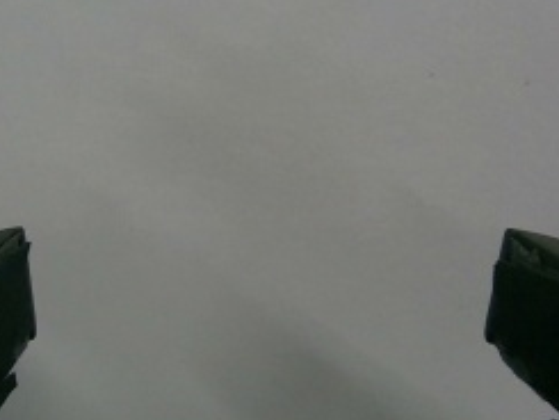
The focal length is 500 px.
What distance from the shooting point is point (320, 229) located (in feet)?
0.522

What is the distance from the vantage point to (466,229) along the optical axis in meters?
0.166

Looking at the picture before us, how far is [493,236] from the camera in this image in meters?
0.166

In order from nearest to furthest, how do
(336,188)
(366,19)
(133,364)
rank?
(133,364), (336,188), (366,19)

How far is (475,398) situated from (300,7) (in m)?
0.148

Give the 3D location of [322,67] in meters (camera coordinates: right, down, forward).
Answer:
(0.015, -0.052, 0.186)

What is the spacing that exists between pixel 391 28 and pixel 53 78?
0.418 ft

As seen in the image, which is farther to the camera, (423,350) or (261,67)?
(261,67)

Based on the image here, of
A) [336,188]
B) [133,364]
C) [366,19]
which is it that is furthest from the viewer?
[366,19]

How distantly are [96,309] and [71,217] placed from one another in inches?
1.23

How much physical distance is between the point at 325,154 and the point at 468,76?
0.065 m

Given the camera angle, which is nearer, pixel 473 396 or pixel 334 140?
pixel 473 396

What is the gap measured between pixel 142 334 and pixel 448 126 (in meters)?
0.125

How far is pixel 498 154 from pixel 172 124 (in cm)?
11.1

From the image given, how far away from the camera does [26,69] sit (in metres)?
0.170

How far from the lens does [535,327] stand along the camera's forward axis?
0.278 feet

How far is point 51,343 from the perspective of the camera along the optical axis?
13.3cm

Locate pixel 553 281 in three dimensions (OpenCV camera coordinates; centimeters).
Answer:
(4.1, 1.1, 8.0)

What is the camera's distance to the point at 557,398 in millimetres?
81

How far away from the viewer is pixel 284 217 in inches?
6.27

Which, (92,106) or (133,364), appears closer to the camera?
(133,364)

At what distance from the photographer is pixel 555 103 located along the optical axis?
0.192 m

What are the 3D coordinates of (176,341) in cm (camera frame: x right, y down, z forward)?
(-3.0, 3.8, 13.9)
